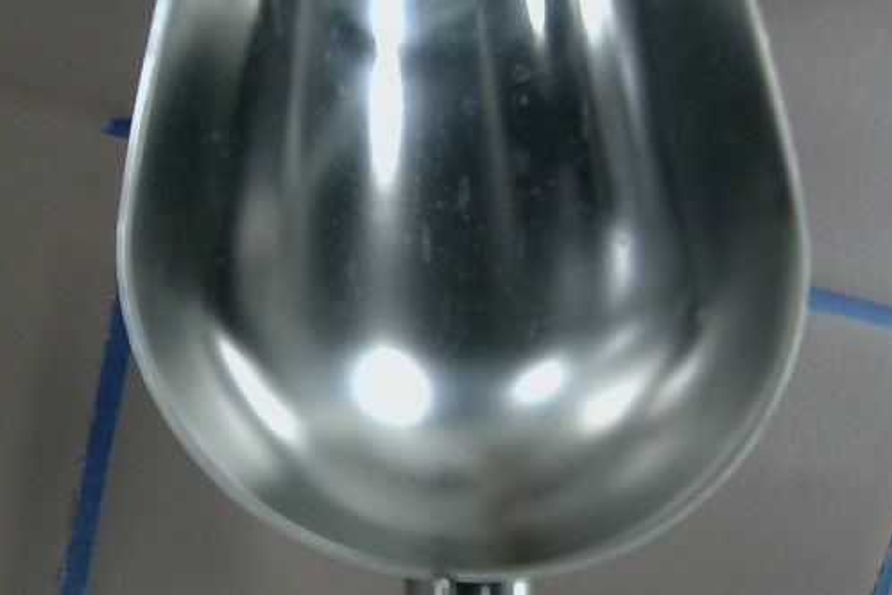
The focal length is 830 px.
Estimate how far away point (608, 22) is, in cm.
16.8
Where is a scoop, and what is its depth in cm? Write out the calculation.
Pixel: (464, 267)
Edges: (158, 401), (774, 401)
Apparent size = 774 - 158 = 616 px
Real size ≈ 10.8 cm
Distance from the camera = focal length * real size / apparent size = 830 * 10.8 / 616 = 14.6 cm
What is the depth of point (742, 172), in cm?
16.5
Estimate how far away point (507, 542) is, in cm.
13.0
